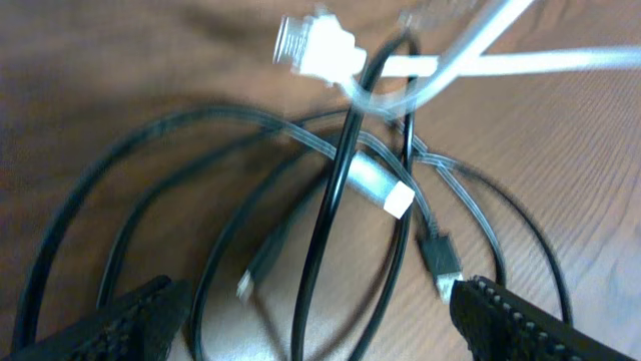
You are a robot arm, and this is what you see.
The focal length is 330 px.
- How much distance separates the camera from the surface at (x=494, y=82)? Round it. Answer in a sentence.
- The depth of the surface at (x=494, y=82) is 23 centimeters.
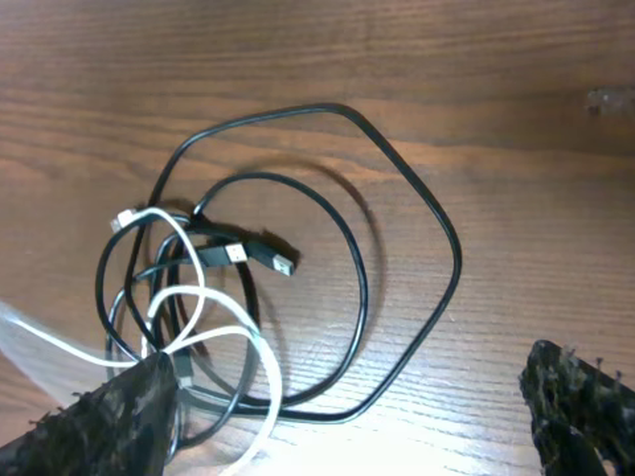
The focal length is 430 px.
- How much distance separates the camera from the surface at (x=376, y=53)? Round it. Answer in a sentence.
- The depth of the surface at (x=376, y=53) is 27 centimeters.
